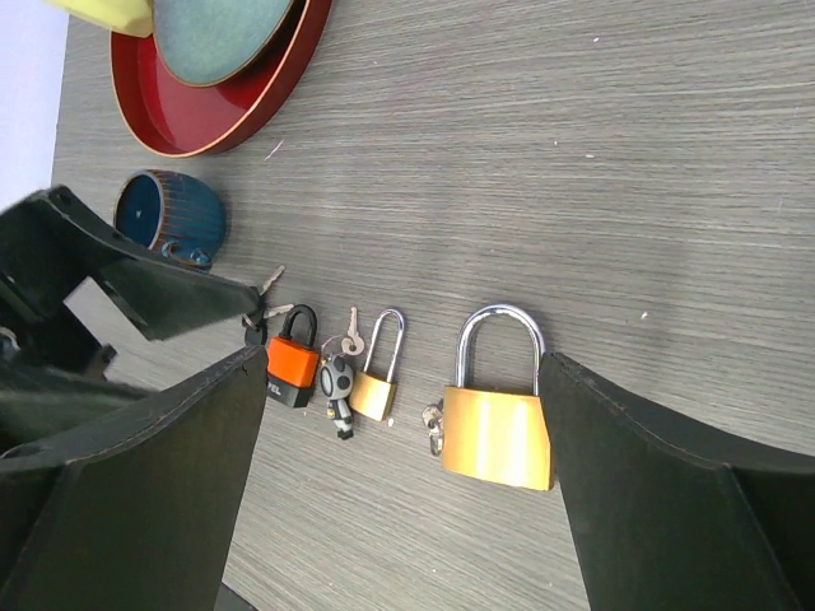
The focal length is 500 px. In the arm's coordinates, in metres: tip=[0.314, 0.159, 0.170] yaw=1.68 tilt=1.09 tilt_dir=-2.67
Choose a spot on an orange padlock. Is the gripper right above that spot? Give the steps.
Orange padlock: at (293, 359)
Where the gripper would land: (559, 361)
Offset right in the picture ≈ -0.186 m
Offset up in the picture ≈ -0.001 m
Picture right, in the arm's axes = (cos(yaw), sin(yaw)) = (cos(1.68), sin(1.68)) = (-0.109, 0.994)
Picture up, in the arm's axes = (-sin(yaw), cos(yaw)) = (-0.994, -0.109)
Move = offset right × picture right + offset up × picture up = -0.186 × (-0.109, 0.994) + (-0.001) × (-0.994, -0.109) = (0.021, -0.185) m
New position = tip + move = (0.314, 0.159) + (0.021, -0.185) = (0.335, -0.026) m
Distance to move = √(0.021² + (-0.185)²) = 0.186 m
Lined up (within 0.02 m)? 0.186 ≥ 0.02, so no
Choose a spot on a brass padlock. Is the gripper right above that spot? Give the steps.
Brass padlock: at (372, 395)
Where the gripper would land: (559, 361)
Offset right in the picture ≈ -0.121 m
Offset up in the picture ≈ -0.023 m
Picture right, in the arm's axes = (cos(yaw), sin(yaw)) = (cos(1.68), sin(1.68)) = (-0.109, 0.994)
Picture up, in the arm's axes = (-sin(yaw), cos(yaw)) = (-0.994, -0.109)
Move = offset right × picture right + offset up × picture up = -0.121 × (-0.109, 0.994) + (-0.023) × (-0.994, -0.109) = (0.036, -0.118) m
New position = tip + move = (0.314, 0.159) + (0.036, -0.118) = (0.350, 0.041) m
Distance to move = √(0.036² + (-0.118)²) = 0.123 m
Lined up (within 0.02 m)? 0.123 ≥ 0.02, so no
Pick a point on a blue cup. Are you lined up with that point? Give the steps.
Blue cup: at (168, 210)
Where the gripper would land: (559, 361)
Offset right in the picture ≈ -0.283 m
Offset up in the picture ≈ 0.115 m
Picture right, in the arm's axes = (cos(yaw), sin(yaw)) = (cos(1.68), sin(1.68)) = (-0.109, 0.994)
Picture up, in the arm's axes = (-sin(yaw), cos(yaw)) = (-0.994, -0.109)
Move = offset right × picture right + offset up × picture up = -0.283 × (-0.109, 0.994) + 0.115 × (-0.994, -0.109) = (-0.083, -0.294) m
New position = tip + move = (0.314, 0.159) + (-0.083, -0.294) = (0.231, -0.135) m
Distance to move = √((-0.083)² + (-0.294)²) = 0.305 m
Lined up (within 0.02 m)? 0.305 ≥ 0.02, so no
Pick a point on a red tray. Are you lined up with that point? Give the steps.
Red tray: at (180, 120)
Where the gripper would land: (559, 361)
Offset right in the picture ≈ -0.354 m
Offset up in the picture ≈ 0.228 m
Picture right, in the arm's axes = (cos(yaw), sin(yaw)) = (cos(1.68), sin(1.68)) = (-0.109, 0.994)
Picture up, in the arm's axes = (-sin(yaw), cos(yaw)) = (-0.994, -0.109)
Move = offset right × picture right + offset up × picture up = -0.354 × (-0.109, 0.994) + 0.228 × (-0.994, -0.109) = (-0.188, -0.377) m
New position = tip + move = (0.314, 0.159) + (-0.188, -0.377) = (0.126, -0.218) m
Distance to move = √((-0.188)² + (-0.377)²) = 0.421 m
Lined up (within 0.02 m)? 0.421 ≥ 0.02, so no
